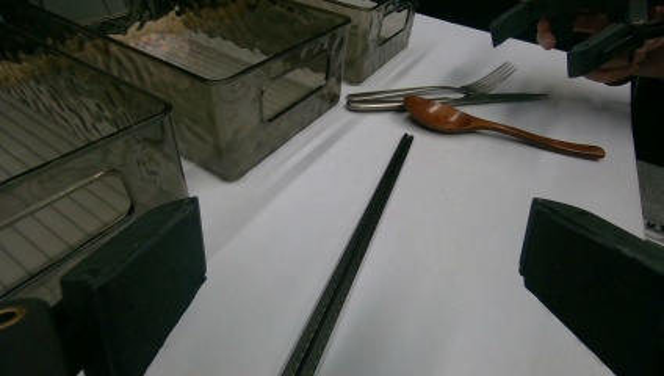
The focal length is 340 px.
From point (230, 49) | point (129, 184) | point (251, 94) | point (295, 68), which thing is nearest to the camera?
point (129, 184)

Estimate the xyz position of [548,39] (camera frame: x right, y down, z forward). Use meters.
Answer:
(0.210, -0.144, 0.327)

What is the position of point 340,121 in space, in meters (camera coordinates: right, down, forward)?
(0.008, -0.061, 0.308)

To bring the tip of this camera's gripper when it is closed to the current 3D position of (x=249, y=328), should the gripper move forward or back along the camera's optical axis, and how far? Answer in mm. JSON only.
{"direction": "forward", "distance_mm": 57}

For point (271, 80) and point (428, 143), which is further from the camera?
point (428, 143)

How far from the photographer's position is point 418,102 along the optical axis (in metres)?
0.306

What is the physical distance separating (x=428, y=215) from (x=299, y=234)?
0.091 m

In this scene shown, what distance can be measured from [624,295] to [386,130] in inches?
9.91

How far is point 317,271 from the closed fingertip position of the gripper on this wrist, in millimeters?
95

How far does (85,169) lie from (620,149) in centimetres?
41.8

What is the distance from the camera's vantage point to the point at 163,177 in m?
0.181

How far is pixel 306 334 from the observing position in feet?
0.553

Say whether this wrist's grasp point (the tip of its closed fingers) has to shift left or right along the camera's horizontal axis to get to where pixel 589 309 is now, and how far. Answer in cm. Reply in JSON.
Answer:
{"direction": "right", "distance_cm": 4.4}

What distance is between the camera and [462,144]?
0.984 feet

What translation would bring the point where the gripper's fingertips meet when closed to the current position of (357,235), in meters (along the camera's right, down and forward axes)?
(0.007, 0.022, 0.101)

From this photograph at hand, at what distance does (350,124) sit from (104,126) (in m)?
0.186

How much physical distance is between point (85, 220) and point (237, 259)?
0.319 feet

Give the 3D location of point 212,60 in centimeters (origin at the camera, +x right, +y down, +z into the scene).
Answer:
(-13.1, -14.0, 37.1)

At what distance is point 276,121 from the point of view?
0.818ft

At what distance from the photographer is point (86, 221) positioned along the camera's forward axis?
0.667 ft

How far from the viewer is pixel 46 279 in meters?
0.148

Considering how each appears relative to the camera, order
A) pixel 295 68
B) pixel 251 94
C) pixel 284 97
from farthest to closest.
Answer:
pixel 284 97 > pixel 295 68 > pixel 251 94

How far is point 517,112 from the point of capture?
0.351 m

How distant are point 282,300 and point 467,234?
12.9 centimetres

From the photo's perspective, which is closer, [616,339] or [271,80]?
[616,339]

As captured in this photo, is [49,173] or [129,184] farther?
[129,184]

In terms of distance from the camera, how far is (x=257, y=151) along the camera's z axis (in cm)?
24.6
